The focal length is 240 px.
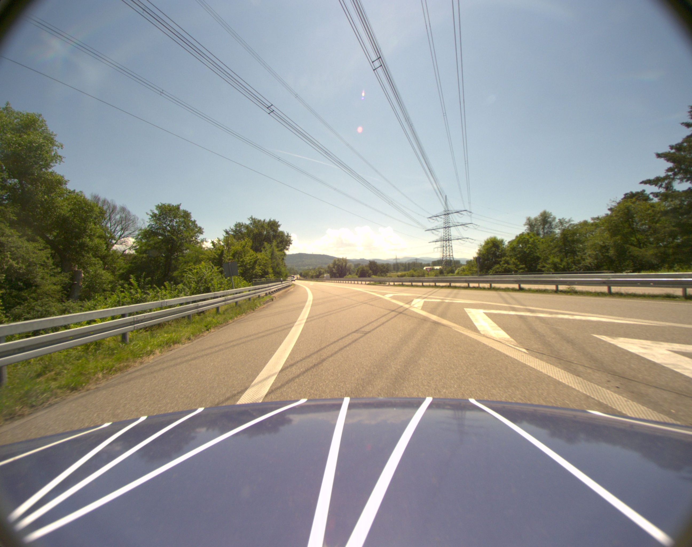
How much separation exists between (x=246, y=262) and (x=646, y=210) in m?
53.8

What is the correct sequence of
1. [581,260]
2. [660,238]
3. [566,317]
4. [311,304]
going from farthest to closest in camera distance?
[581,260] > [660,238] > [311,304] > [566,317]

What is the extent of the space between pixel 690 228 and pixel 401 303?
35.2 metres

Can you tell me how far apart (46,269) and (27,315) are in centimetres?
914

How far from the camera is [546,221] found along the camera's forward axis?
6059 cm

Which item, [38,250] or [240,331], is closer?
[240,331]

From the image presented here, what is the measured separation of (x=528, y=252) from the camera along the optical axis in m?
50.1

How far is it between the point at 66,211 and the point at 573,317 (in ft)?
163

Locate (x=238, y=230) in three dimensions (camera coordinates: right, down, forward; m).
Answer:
(-23.48, -9.96, 52.58)

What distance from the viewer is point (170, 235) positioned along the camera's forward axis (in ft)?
125

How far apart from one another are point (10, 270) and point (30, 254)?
313cm

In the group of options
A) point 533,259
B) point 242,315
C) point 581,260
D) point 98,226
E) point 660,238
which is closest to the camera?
point 242,315

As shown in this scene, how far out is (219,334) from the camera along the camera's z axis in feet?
24.8

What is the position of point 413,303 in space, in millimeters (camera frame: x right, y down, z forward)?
(3229, 1346, 11841)

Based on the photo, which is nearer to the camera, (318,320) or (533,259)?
(318,320)

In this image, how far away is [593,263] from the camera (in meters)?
36.7

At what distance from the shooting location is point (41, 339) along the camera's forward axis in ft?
12.8

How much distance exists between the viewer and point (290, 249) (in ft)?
187

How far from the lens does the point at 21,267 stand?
23815 millimetres

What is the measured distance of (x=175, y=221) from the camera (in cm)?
4189

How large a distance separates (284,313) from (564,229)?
52.4 metres

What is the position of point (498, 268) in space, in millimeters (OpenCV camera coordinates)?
(31726, -1678, 51149)

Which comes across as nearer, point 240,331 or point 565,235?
point 240,331
